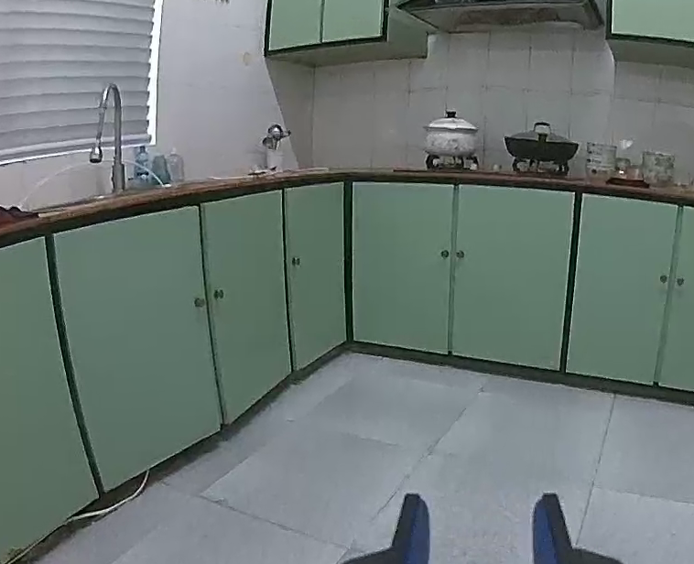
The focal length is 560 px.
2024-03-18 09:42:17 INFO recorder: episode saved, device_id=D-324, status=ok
the depth at the tiled floor @ column 524, row 455?
around 5.0 feet
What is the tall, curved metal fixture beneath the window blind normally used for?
Dispensing water
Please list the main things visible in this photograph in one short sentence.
The photograph shows green cabinets, a brown countertop, a faucet, a window blind, two cooking vessels, some containers and a tiled floor.
Estimate the distance between the camera and point column 125, row 37.
around 6.0 feet
For this image, is the camera closer to point column 570, row 43 or not, when compared with point column 184, row 501? (Y/N)
N
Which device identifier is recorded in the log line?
The device identifier recorded in the log line is D-324.
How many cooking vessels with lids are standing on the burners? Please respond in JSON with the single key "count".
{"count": 2}
How much distance lies between the tiled floor @ column 524, row 455 and point column 187, row 425, point to point?
around 3.3 feet
